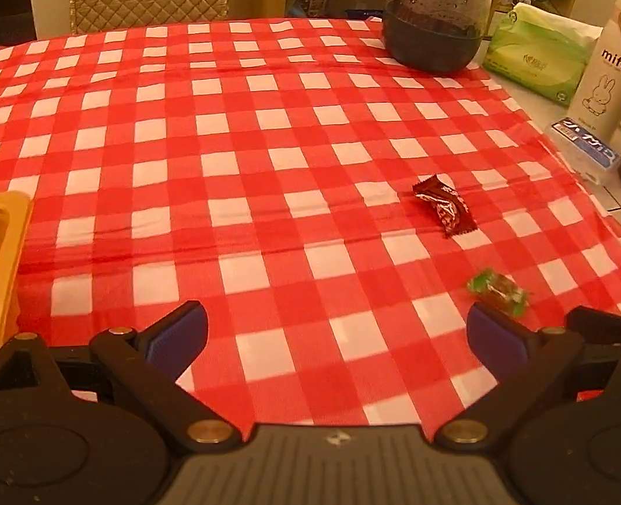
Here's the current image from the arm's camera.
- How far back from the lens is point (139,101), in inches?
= 14.6
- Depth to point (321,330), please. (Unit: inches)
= 9.8
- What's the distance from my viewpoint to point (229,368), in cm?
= 22.8
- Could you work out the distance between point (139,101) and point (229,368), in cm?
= 27.4
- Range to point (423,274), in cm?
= 28.2
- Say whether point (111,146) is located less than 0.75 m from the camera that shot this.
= Yes.
